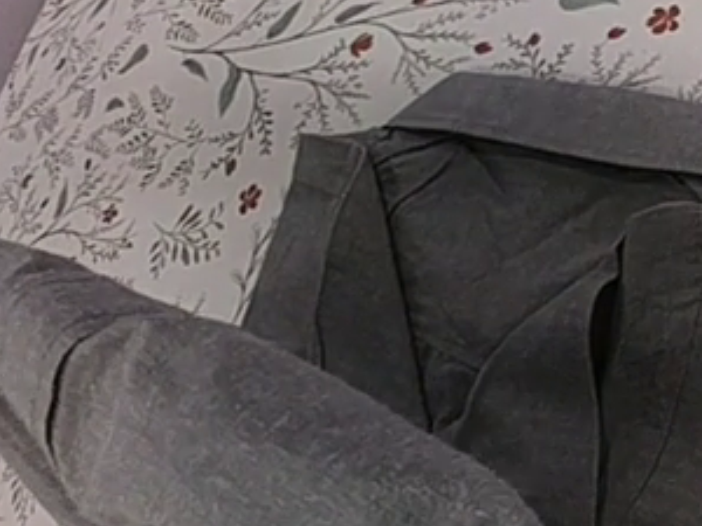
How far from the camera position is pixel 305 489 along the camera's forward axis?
0.114 metres

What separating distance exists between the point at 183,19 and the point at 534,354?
0.396 metres

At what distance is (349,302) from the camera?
1.139 feet

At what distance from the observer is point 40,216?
0.566 m

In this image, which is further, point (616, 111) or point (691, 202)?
point (616, 111)

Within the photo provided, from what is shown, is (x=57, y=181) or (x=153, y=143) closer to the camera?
(x=153, y=143)

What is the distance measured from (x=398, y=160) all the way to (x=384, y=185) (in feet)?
0.045

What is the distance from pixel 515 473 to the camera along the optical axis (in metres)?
0.273

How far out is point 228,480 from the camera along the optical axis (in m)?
0.121

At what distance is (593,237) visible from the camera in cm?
29.2

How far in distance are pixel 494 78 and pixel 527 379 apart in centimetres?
15.3

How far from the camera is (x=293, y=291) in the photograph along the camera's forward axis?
379mm

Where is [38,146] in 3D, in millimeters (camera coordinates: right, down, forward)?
(-256, -91, 613)

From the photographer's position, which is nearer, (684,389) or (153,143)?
(684,389)

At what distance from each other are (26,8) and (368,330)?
0.634 meters

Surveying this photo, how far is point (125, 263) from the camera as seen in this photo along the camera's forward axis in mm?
482

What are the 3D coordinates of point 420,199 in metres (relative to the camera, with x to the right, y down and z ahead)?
(0.030, -0.027, 0.344)

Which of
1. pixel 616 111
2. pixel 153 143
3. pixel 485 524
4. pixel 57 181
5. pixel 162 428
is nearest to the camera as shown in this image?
pixel 485 524

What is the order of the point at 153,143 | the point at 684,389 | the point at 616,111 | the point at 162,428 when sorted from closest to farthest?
the point at 162,428, the point at 684,389, the point at 616,111, the point at 153,143

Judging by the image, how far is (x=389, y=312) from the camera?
1.097 feet

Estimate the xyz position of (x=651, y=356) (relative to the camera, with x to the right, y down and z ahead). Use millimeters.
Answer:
(102, 33, 258)

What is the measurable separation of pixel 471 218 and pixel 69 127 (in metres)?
0.388
